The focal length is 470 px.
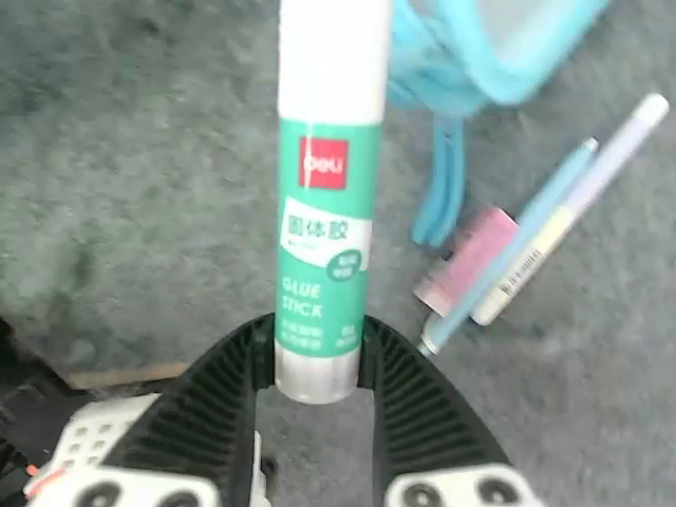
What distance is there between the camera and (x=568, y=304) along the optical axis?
0.862ft

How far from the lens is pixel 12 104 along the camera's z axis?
0.668 ft

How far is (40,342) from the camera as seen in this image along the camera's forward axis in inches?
8.87

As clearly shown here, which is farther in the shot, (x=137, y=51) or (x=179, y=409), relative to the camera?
(x=137, y=51)

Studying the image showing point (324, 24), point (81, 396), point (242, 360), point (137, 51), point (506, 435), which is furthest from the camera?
point (506, 435)

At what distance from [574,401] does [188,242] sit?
0.231 metres

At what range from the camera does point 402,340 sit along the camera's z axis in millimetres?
118

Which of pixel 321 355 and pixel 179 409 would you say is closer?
pixel 179 409

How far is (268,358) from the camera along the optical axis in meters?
0.118

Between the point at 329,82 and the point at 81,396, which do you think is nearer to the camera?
the point at 329,82

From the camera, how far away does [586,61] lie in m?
0.239

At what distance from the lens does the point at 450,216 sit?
23.9 centimetres

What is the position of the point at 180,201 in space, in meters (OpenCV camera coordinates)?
(-0.079, -0.025, 0.223)

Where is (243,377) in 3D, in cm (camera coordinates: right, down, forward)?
(-2.3, 2.7, 10.4)

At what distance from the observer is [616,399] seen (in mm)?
281

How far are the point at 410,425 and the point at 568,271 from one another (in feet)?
0.654

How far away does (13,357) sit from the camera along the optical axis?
0.224 meters

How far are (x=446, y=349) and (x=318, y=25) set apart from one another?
0.203m

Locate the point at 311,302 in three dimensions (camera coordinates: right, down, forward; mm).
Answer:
(-9, 11, 109)

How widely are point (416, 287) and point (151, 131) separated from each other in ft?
0.485

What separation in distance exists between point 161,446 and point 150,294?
0.524 ft

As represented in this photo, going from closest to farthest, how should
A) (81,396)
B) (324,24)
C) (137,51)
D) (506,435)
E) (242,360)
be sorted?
(324,24) < (242,360) < (137,51) < (81,396) < (506,435)

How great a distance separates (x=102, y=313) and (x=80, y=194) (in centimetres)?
5.6
